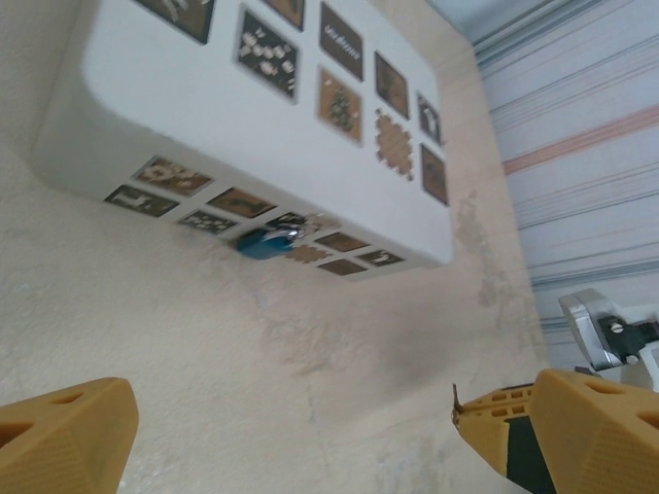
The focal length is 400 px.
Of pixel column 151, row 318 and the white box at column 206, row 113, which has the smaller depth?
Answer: white box at column 206, row 113
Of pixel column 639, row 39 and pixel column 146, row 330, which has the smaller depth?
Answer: pixel column 146, row 330
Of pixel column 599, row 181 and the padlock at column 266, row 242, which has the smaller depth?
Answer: padlock at column 266, row 242
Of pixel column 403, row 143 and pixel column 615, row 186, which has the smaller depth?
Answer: pixel column 403, row 143
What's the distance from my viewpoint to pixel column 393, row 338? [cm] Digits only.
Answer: 35.3
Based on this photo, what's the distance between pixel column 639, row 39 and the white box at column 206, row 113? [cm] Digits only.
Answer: 77.2
